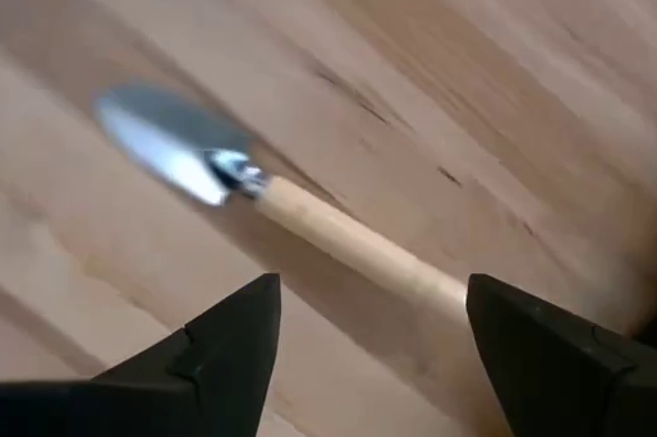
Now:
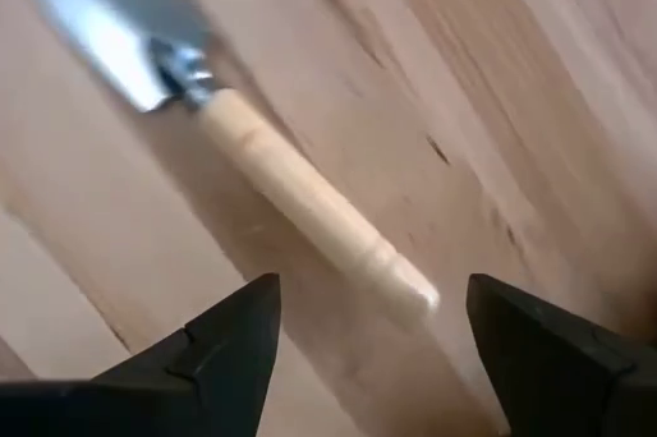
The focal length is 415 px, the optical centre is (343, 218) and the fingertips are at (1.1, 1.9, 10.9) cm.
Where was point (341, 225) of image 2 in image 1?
[386, 260]
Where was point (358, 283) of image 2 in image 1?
[412, 301]
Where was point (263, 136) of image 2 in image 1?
[313, 206]
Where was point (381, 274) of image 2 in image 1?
[429, 292]
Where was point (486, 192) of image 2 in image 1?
[497, 199]
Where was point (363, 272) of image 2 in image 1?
[414, 293]
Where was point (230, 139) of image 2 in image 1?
[286, 213]
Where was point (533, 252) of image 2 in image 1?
[551, 237]
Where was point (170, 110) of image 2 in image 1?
[233, 201]
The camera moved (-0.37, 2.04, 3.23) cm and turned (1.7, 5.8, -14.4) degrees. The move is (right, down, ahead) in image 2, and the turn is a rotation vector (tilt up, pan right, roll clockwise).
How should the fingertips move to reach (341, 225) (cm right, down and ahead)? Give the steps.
In image 1: (386, 260)
Lens distortion: small
Without the rotation = (386, 260) rotated by (-1.7, -5.8, 14.4) degrees = (331, 276)
Parallax in y = 276 - 225 = 51 px
Pixels from centre = 276 - 218 = 58 px
Depth = (focal length * move down - pixels from centre * move ahead) / parallax = (415 * 2.04 - 58 * 3.23) / 51 = (846.6 - 187.34) / 51 = 659.26 / 51 = 12.9 cm
Right of the camera = (x - centre x) * depth / focal length = (341 - 343) * 12.9 / 415 = -0.1 cm
Down from the camera = (y - centre y) * depth / focal length = (225 - 218) * 12.9 / 415 = 0.2 cm
Offset = (right, down, depth) - fingertips = (-0.1, 0.2, 12.9) - (1.1, 1.9, 10.9) = (-1.2, -1.7, 2.0) cm
Would the fingertips close on that exact spot? no
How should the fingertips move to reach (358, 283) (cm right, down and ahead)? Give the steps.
In image 1: (412, 301)
Lens distortion: small
Without the rotation = (412, 301) rotated by (-1.7, -5.8, 14.4) degrees = (346, 322)
Parallax in y = 322 - 283 = 39 px
Pixels from centre = 322 - 218 = 104 px
Depth = (focal length * move down - pixels from centre * move ahead) / parallax = (415 * 2.04 - 104 * 3.23) / 39 = (846.6 - 335.92) / 39 = 510.68 / 39 = 13.1 cm
Right of the camera = (x - centre x) * depth / focal length = (358 - 343) * 13.1 / 415 = 0.5 cm
Down from the camera = (y - centre y) * depth / focal length = (283 - 218) * 13.1 / 415 = 2.1 cm
Offset = (right, down, depth) - fingertips = (0.5, 2.1, 13.1) - (1.1, 1.9, 10.9) = (-0.6, 0.2, 2.2) cm
Would the fingertips close on that exact spot? no
